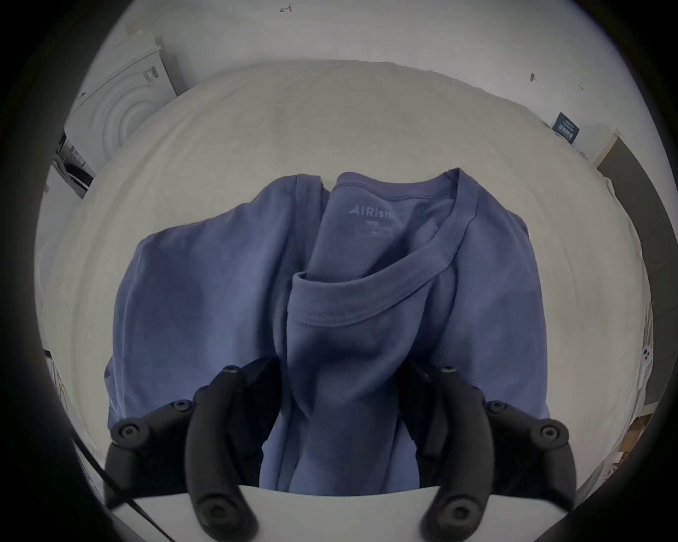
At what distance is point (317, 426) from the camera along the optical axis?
108 mm

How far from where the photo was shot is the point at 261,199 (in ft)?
0.559

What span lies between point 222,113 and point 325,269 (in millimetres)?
335

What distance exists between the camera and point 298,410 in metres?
0.125

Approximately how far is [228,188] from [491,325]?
0.818 ft

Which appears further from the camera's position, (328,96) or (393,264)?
(328,96)

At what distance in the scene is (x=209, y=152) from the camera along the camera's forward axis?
176mm

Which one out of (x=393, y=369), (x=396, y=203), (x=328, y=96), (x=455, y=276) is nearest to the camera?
(x=393, y=369)

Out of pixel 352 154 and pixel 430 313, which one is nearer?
pixel 430 313

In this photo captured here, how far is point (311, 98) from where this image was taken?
22.1 centimetres

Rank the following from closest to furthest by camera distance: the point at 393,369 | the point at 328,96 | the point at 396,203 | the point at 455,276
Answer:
1. the point at 393,369
2. the point at 455,276
3. the point at 396,203
4. the point at 328,96

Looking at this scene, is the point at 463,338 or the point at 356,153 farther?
the point at 356,153

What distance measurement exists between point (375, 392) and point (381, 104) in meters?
0.328

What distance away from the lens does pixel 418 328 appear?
134 mm

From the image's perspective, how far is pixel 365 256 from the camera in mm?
132

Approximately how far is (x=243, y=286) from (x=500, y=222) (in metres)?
0.238

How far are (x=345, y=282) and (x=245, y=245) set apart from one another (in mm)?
98

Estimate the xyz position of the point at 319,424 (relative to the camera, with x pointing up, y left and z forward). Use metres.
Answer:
(-0.102, 0.014, 0.108)

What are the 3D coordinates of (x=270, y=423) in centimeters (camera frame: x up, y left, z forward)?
(-10.5, 4.8, 10.7)

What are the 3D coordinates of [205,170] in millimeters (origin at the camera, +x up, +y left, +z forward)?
(107, 142, 163)

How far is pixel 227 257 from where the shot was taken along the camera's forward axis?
15.9 cm

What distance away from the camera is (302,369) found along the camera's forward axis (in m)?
0.117

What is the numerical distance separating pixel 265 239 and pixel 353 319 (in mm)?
94
